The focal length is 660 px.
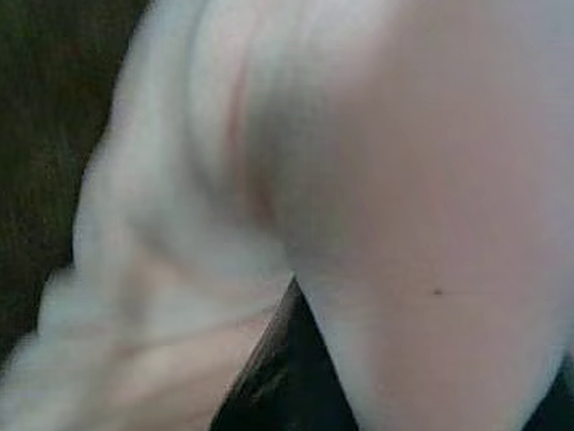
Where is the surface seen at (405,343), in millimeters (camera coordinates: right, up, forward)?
(11, -12, 59)

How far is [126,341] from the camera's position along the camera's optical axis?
12.1cm

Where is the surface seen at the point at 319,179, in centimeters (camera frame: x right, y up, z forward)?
(0.3, 0.4, 6.5)

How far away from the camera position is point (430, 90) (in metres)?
0.060

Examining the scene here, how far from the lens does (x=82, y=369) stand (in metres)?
0.122

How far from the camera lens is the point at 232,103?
0.271 feet

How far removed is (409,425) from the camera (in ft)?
0.191

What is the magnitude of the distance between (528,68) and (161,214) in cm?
6.7

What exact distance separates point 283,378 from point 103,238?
0.067m

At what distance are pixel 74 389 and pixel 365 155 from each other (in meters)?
0.083

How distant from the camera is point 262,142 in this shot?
0.076 metres

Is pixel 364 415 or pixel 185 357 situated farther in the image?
pixel 185 357

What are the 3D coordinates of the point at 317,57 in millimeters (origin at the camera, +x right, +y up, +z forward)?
(3, 16, 67)

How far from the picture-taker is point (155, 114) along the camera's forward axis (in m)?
0.101

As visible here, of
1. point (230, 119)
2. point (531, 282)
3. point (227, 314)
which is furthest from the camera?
point (227, 314)

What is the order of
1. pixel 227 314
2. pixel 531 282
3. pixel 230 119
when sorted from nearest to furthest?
pixel 531 282 → pixel 230 119 → pixel 227 314

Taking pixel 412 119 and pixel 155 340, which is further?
pixel 155 340

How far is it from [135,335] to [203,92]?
0.172ft

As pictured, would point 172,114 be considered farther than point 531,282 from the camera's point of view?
Yes

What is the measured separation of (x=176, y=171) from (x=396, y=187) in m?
0.050

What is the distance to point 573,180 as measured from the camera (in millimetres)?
60

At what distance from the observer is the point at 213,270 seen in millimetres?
110
